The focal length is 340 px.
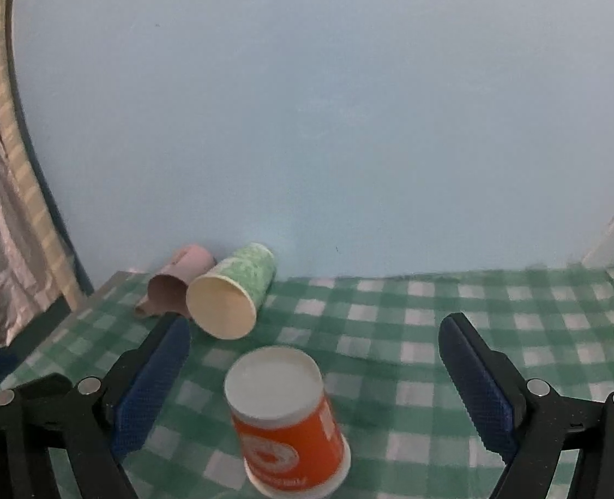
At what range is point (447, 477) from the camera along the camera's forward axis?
0.20 m

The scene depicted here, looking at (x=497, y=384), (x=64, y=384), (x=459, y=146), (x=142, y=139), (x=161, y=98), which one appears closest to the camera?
(x=497, y=384)

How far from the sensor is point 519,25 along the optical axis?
265 mm

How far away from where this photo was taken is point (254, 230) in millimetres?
469

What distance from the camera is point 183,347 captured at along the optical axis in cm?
10.3

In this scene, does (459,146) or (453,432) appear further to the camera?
(459,146)

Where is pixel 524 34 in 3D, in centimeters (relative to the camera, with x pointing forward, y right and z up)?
(26.8, 25.2, 24.4)

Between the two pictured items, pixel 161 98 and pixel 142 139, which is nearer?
pixel 161 98

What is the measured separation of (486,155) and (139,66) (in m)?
0.48

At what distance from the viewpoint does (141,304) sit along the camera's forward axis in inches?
16.52

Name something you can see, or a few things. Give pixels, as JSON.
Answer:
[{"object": "tablecloth", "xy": [435, 366]}]

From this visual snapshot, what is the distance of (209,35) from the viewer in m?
0.35

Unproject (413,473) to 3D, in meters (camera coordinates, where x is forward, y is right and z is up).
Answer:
(0.209, 0.080, -0.175)

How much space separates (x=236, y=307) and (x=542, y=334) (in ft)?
1.16

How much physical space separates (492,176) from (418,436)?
1.008ft

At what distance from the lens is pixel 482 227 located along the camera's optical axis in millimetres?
397

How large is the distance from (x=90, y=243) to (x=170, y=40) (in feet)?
1.37

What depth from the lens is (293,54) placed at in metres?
0.35
